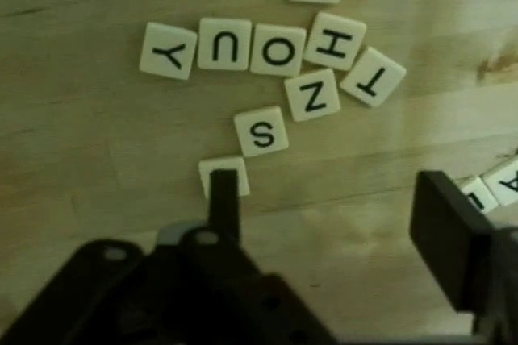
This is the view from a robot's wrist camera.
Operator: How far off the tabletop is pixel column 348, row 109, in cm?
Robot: 0.0 cm
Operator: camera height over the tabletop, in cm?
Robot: 20.9 cm
